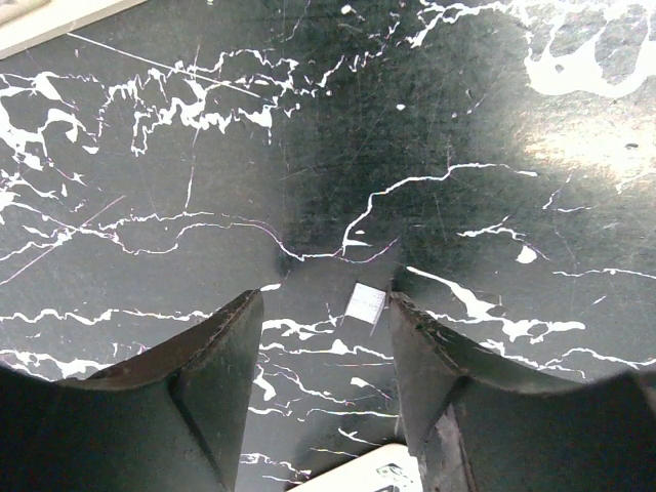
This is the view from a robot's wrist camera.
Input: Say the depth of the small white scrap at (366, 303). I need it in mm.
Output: 156
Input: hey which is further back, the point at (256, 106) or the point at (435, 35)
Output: point at (256, 106)
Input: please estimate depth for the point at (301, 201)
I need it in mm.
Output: 140
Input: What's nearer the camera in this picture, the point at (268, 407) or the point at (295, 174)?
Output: point at (295, 174)
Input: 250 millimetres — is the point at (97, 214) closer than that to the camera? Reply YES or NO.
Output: YES.
